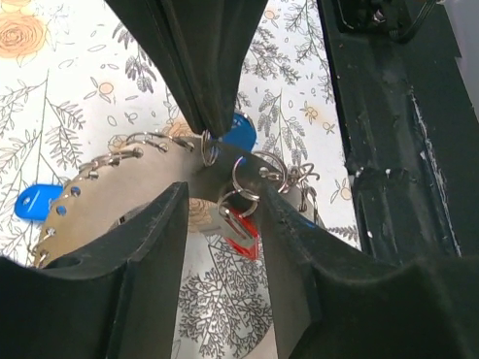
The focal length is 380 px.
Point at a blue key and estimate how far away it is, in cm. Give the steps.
Pixel: (32, 206)
Edges: (25, 219), (46, 185)
Apparent span = √((46 − 25)² + (219 − 185)²) = 40 px
Physical span ≈ 2.1 cm
Distance from the camera = focal length × physical span / apparent span = 380 × 2.1 / 40 = 19.9 cm
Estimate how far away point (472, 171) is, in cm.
28.6
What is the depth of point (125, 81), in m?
0.26
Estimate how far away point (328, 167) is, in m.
0.26
